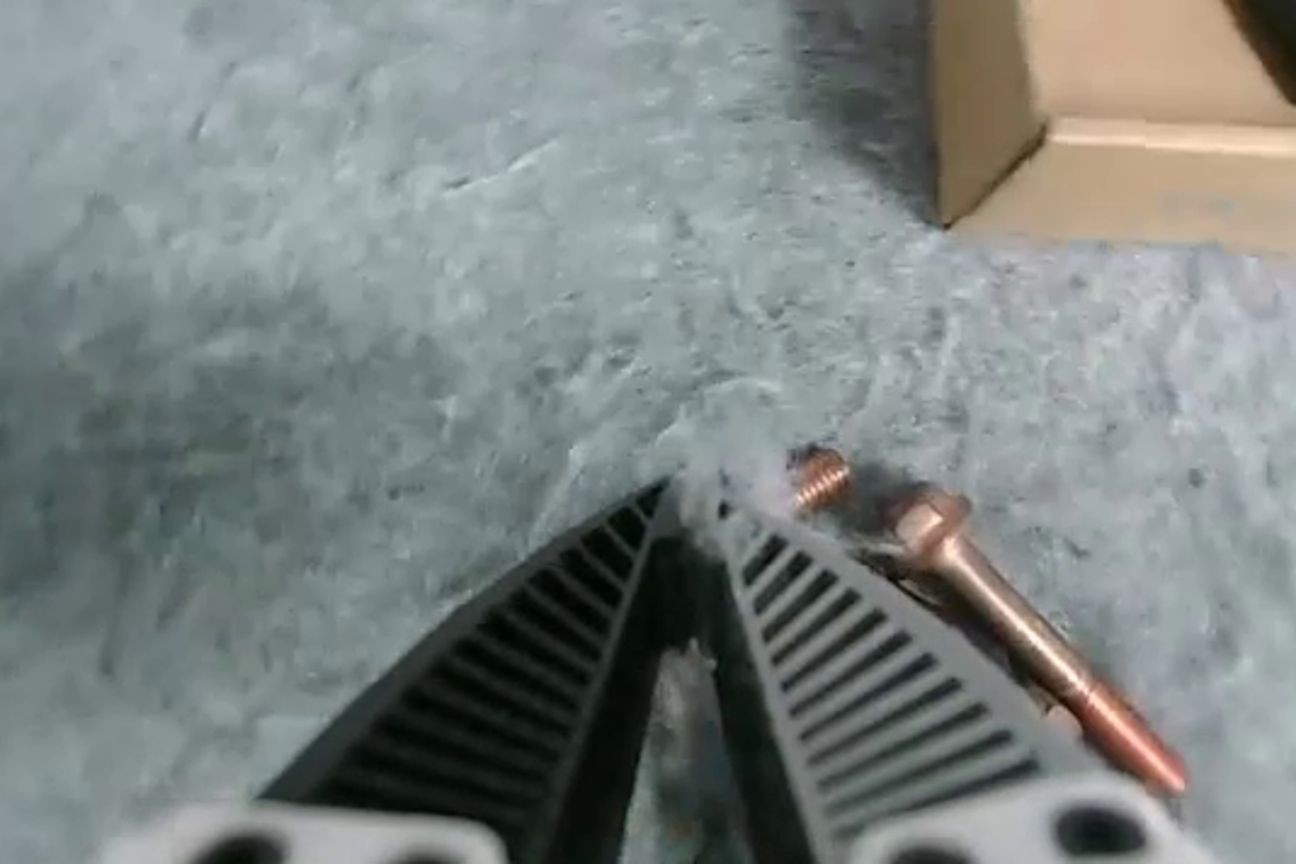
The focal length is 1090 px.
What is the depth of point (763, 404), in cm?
20.9
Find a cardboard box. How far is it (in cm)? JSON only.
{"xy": [1100, 71], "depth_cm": 23.8}
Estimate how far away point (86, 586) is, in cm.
18.3
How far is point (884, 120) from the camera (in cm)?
22.8
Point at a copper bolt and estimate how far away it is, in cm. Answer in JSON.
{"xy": [933, 520], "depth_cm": 19.6}
